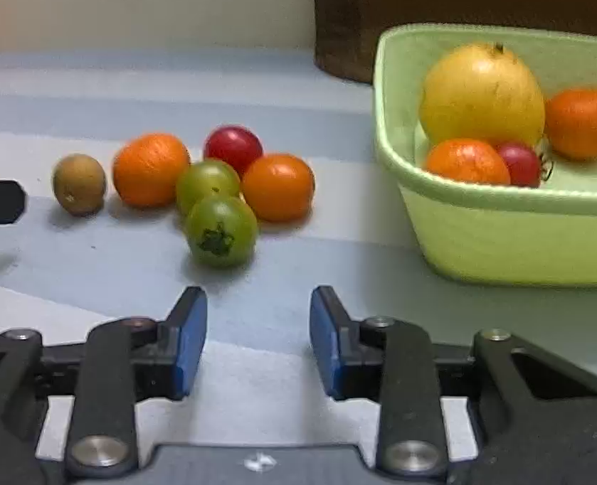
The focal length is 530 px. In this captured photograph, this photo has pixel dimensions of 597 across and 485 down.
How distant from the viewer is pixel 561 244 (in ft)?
0.507

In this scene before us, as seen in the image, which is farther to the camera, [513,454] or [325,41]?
[325,41]

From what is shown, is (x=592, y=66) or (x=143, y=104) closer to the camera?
(x=592, y=66)

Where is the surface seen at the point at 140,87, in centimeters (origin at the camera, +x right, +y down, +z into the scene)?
(-11.6, -11.3, 36.7)

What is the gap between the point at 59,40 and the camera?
40.3 cm

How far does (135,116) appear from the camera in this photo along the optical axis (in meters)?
0.325

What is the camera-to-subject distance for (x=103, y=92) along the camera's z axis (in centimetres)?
36.5

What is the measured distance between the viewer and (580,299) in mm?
174

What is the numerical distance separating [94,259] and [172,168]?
1.99 inches

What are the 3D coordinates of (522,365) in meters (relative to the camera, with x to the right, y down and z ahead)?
(0.038, 0.021, 0.084)

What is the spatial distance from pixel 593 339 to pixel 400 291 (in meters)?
0.071

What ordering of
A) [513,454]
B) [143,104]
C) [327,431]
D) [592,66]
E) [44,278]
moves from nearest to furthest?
[513,454] → [327,431] → [44,278] → [592,66] → [143,104]

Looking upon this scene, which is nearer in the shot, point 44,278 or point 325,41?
point 44,278

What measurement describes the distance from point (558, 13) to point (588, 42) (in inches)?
1.99

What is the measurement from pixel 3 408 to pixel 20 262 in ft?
0.531

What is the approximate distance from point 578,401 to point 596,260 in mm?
109

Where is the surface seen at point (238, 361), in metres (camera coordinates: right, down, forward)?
(-0.018, 0.038, 0.165)

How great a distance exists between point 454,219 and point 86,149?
219 millimetres

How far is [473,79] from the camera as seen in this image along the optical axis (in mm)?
212

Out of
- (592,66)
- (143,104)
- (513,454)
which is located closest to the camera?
(513,454)

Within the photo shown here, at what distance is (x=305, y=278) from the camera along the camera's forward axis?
19.4cm

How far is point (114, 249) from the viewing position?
8.30 inches

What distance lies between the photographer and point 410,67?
0.256 m
